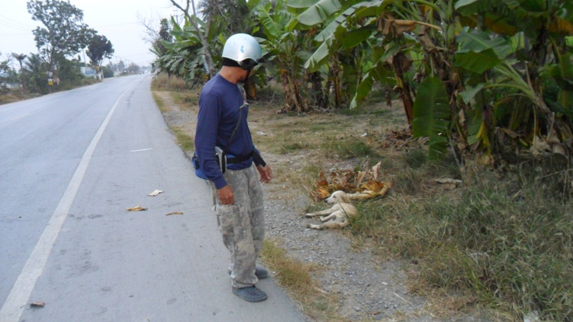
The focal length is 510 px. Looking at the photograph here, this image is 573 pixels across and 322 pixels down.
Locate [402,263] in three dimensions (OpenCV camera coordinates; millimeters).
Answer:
(1021, 898, 4473)

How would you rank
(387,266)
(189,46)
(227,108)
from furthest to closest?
(189,46) > (387,266) > (227,108)

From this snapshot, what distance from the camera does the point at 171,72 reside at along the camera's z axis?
27719mm

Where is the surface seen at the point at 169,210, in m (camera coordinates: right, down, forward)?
(-1.51, 0.65, 6.60)

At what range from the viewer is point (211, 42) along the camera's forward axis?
1847 centimetres

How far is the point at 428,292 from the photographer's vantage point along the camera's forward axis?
12.8 feet

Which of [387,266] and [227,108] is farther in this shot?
[387,266]

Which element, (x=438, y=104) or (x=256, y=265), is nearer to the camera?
(x=256, y=265)

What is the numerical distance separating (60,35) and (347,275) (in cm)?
7164

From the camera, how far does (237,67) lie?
3.80 m

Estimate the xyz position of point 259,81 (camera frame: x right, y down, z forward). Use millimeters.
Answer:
(-1021, -2990, 19203)

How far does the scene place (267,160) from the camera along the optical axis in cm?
918

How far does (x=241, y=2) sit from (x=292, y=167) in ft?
25.4

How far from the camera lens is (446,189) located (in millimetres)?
5938

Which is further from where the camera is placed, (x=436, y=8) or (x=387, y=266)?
(x=436, y=8)

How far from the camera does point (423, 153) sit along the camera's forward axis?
735 centimetres

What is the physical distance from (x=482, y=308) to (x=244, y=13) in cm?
1250

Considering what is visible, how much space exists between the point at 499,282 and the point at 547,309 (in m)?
0.41

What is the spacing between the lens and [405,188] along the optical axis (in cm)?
605

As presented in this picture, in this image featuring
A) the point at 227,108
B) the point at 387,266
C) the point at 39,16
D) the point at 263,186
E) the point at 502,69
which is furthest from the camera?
the point at 39,16

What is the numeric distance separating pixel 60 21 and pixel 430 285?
73940mm

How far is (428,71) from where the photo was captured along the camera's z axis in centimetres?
718

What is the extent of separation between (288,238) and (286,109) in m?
11.0
